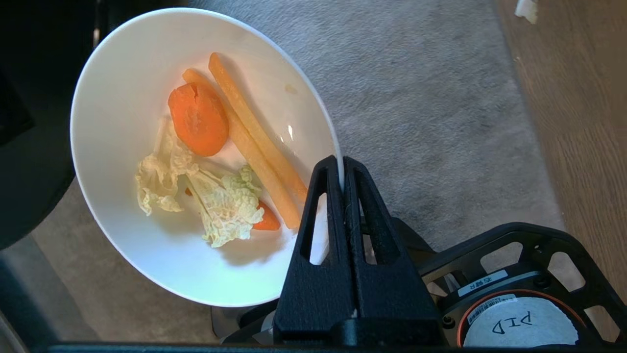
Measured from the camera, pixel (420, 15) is 0.66 m away.
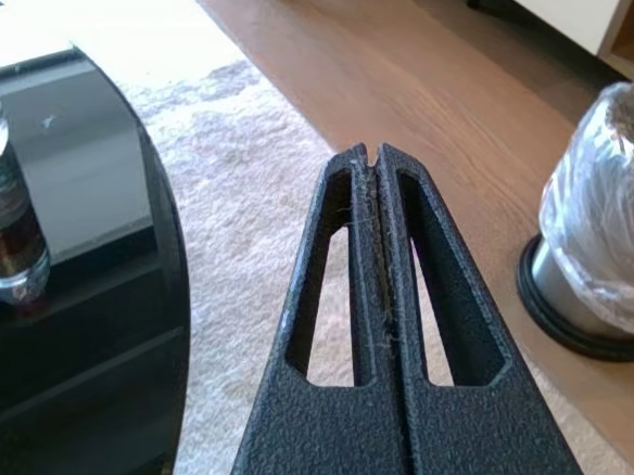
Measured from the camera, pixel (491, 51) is 1.44 m away.
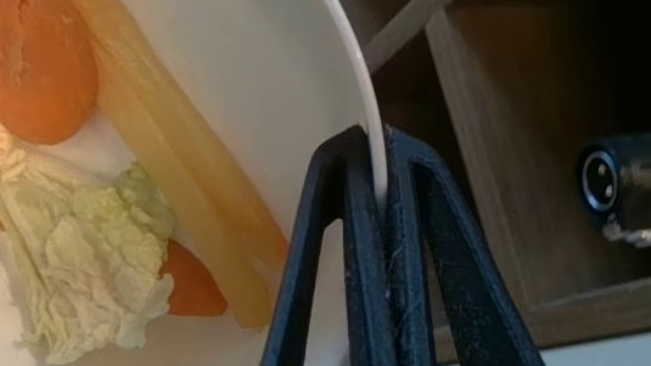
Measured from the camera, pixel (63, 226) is 0.16 m away.
